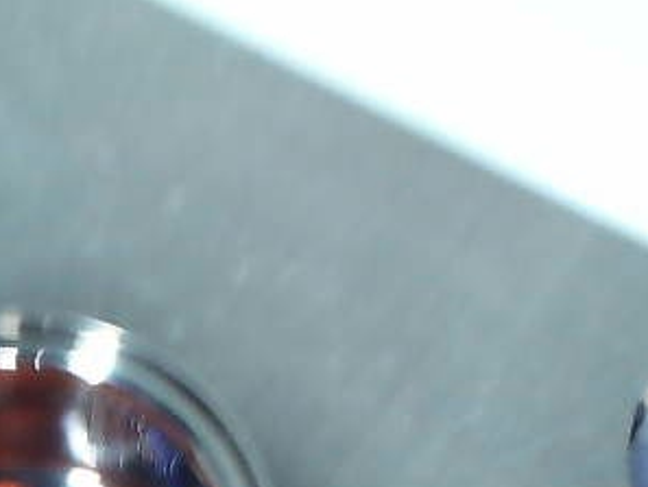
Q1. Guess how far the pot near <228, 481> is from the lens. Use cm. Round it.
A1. 41 cm

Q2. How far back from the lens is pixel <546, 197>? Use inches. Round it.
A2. 30 in

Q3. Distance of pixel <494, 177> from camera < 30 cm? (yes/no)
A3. No

